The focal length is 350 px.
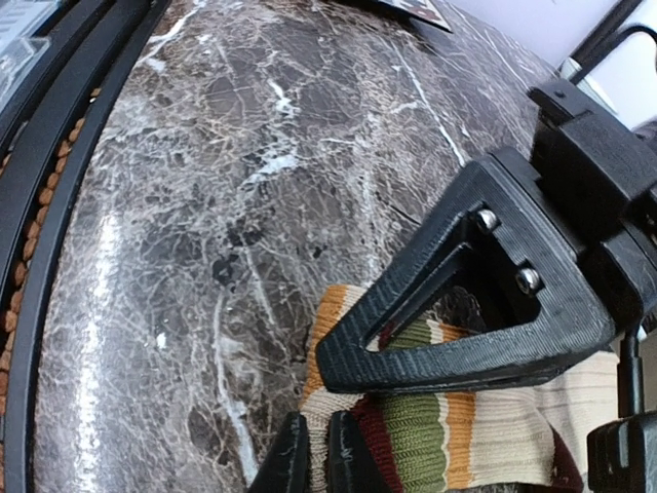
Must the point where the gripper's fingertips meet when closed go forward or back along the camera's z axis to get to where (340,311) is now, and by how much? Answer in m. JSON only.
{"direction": "forward", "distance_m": 0.023}

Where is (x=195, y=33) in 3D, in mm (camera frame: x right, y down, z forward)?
(-77, -133, 183)

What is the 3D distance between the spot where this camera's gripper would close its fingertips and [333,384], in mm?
14

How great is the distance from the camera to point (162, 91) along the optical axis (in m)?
0.151

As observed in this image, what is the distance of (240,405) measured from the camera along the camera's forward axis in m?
0.102

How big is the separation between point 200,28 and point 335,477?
0.239 meters

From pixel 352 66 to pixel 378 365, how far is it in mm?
202

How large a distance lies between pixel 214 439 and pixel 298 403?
0.030m

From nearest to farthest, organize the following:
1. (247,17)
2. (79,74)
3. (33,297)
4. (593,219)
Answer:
(593,219)
(33,297)
(79,74)
(247,17)

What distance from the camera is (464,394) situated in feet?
0.382

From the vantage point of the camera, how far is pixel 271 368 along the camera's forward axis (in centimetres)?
11.1

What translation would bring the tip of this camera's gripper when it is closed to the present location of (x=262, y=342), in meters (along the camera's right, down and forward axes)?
(-0.019, -0.020, 0.021)

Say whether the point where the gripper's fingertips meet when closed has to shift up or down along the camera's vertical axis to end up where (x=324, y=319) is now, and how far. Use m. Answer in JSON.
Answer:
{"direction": "up", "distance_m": 0.027}

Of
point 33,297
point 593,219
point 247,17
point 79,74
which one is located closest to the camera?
point 593,219

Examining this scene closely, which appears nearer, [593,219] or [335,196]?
[593,219]

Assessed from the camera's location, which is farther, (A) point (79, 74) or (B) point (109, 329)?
(A) point (79, 74)

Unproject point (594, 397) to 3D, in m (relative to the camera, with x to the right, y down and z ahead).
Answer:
(0.161, 0.088, 0.148)

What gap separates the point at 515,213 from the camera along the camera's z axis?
85mm

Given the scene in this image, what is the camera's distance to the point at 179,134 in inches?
5.60

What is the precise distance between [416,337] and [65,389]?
12.3 centimetres

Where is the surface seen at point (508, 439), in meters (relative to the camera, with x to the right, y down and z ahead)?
(0.075, 0.076, 0.111)

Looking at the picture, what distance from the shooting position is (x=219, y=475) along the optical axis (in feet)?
0.292

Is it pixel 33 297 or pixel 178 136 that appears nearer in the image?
pixel 33 297

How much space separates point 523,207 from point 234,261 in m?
0.096

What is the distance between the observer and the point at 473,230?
9.8 centimetres

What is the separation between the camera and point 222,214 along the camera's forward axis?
0.432 ft

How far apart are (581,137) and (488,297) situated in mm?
62
